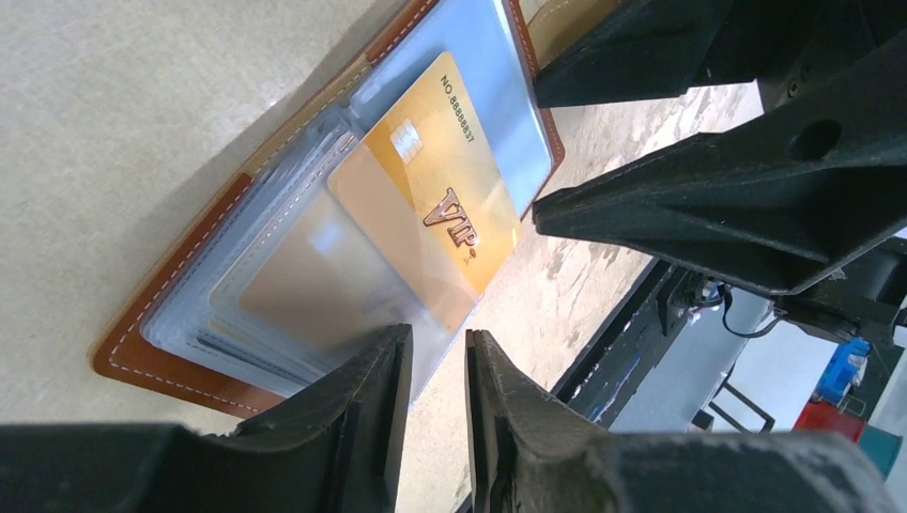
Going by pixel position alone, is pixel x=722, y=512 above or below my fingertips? below
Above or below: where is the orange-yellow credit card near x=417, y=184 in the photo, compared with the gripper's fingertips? above
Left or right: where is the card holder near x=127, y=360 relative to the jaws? left
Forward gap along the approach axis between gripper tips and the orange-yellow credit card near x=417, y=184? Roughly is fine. 3 cm
